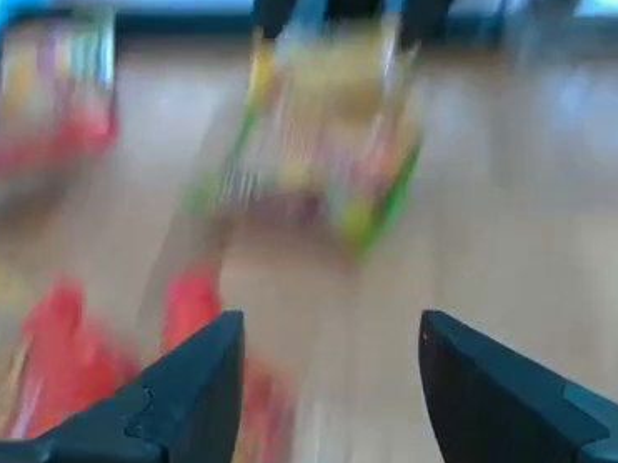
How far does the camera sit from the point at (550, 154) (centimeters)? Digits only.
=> 42.4
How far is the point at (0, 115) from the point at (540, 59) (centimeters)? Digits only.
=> 48.5
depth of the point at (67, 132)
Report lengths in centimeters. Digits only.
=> 36.2
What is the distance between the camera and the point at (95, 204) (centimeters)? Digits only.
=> 41.1
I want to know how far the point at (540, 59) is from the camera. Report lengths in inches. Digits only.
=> 19.9
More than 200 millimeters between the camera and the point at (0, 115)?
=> Yep.
